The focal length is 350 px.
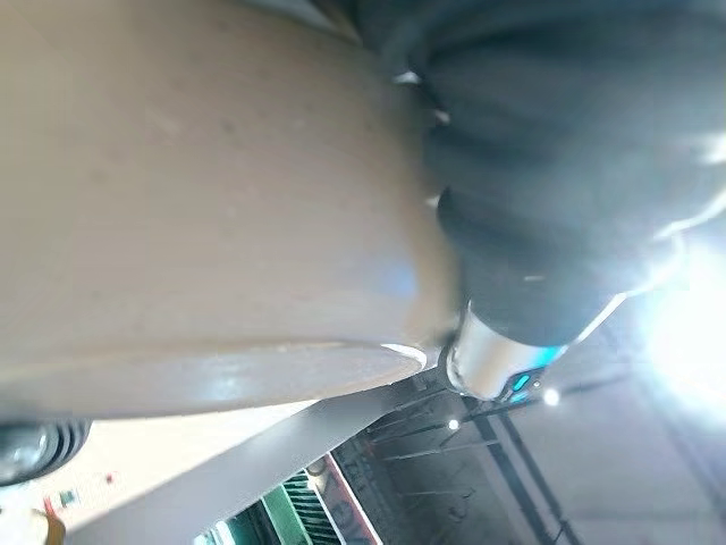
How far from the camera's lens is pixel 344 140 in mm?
89

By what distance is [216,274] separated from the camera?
0.269 feet

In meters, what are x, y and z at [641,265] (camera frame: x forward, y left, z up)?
(0.101, -0.078, 0.008)

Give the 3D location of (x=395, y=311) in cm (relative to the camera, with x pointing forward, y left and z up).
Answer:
(11.6, -0.8, -0.6)

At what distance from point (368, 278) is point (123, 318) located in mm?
61

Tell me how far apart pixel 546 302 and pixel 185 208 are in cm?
10.9

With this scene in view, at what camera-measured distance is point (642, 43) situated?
0.225ft

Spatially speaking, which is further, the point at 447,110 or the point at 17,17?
the point at 447,110

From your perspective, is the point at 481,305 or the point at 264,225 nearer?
the point at 264,225

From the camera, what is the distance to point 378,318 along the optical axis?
0.370 feet

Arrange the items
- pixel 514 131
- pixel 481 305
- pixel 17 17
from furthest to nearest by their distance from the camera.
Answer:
pixel 481 305 → pixel 514 131 → pixel 17 17

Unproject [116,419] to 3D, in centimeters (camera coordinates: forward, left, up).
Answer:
(10.8, 7.8, -3.9)

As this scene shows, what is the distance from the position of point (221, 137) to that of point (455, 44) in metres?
0.057

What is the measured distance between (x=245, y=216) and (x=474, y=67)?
63mm

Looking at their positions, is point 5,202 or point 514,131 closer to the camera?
point 5,202

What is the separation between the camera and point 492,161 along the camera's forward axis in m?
0.094

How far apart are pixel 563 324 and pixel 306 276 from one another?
9.1 cm

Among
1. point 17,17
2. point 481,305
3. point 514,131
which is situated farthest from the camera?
point 481,305

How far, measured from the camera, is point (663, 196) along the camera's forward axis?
0.086 meters

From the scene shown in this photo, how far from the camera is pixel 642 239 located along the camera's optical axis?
0.096 m

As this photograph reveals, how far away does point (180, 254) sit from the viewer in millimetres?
78

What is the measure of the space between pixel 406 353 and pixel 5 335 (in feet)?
0.351

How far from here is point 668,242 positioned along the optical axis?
98 millimetres
